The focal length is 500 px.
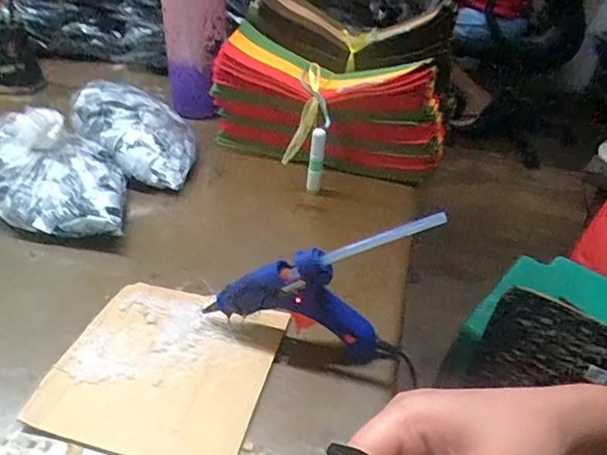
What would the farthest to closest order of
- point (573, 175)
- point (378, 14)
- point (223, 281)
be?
point (573, 175), point (378, 14), point (223, 281)

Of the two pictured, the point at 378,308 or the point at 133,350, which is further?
the point at 378,308

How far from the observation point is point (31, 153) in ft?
1.824

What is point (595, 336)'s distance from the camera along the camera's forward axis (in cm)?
64.0

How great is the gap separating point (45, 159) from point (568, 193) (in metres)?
2.123

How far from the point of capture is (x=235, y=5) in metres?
0.855

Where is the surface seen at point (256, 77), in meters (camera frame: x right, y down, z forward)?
(-0.060, -0.193, 0.644)

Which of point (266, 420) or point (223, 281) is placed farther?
point (223, 281)

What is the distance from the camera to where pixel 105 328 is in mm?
421

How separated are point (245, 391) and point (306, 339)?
73mm

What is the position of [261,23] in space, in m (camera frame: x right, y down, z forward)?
(-0.064, -0.309, 0.759)

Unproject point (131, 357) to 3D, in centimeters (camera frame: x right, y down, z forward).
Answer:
(-13.8, 10.4, 40.2)

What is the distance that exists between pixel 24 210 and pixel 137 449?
11.86 inches

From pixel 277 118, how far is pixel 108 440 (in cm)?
44.7

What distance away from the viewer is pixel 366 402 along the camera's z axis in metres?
0.382

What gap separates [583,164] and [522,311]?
4.796ft

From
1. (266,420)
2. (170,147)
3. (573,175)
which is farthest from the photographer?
(573,175)

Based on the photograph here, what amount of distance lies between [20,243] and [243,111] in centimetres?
32.2

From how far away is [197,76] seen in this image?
0.758 meters

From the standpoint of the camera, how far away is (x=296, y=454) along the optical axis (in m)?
0.350

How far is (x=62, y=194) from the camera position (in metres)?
0.521

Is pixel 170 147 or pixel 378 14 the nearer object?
pixel 170 147

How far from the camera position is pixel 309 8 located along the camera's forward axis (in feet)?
2.382
